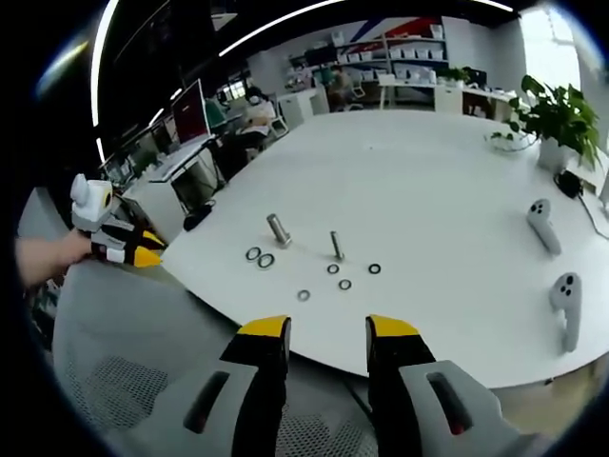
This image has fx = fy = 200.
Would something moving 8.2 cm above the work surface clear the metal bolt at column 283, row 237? Yes
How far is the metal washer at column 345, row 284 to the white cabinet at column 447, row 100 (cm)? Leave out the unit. 280.8
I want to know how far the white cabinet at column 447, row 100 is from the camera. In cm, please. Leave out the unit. 180.4
